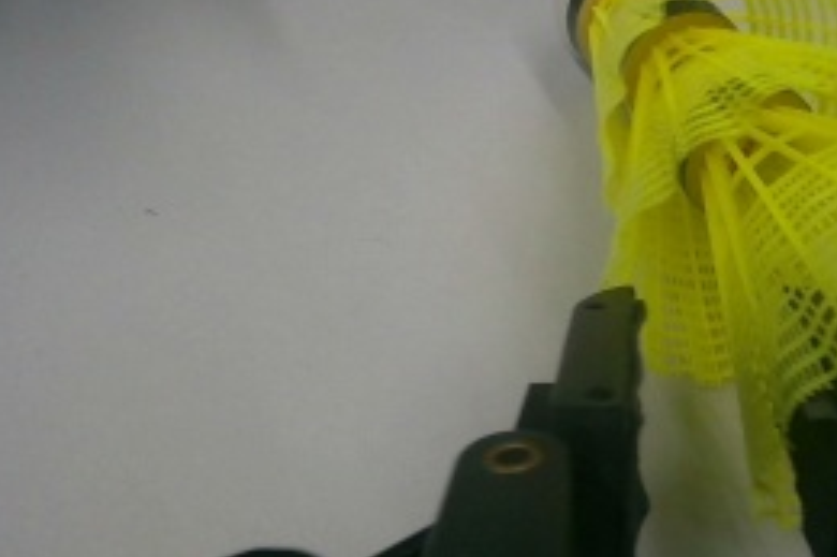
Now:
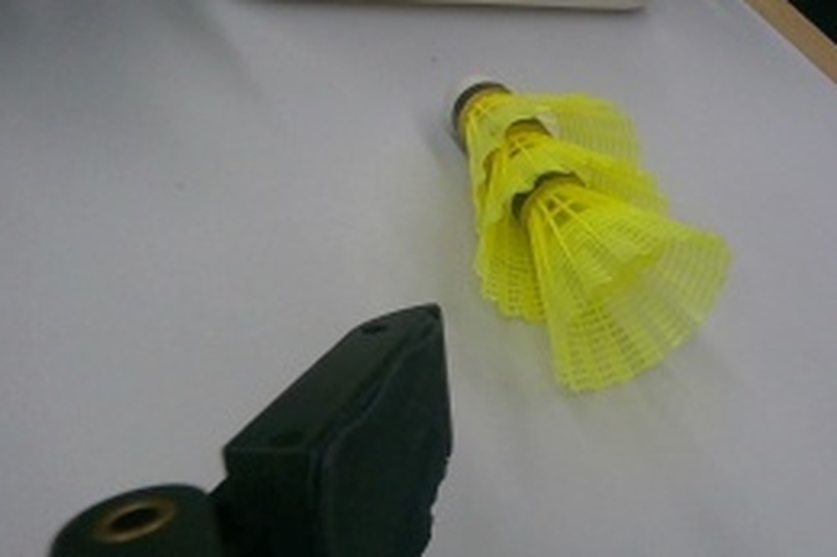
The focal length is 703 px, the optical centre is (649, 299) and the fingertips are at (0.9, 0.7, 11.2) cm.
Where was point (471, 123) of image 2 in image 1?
[596, 27]
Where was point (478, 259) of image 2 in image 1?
[616, 265]
